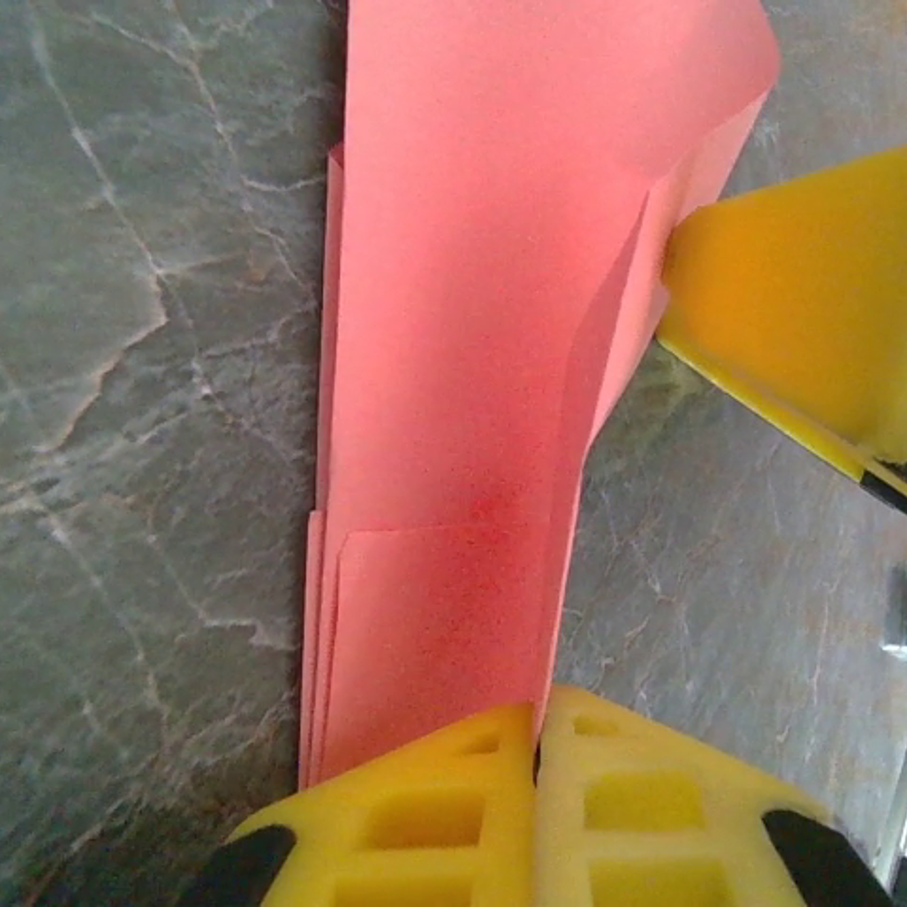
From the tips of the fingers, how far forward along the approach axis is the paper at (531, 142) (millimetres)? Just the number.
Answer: 57
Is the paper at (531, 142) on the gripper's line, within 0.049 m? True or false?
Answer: false
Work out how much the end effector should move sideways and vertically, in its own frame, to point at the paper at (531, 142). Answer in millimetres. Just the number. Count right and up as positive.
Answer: -3, 65
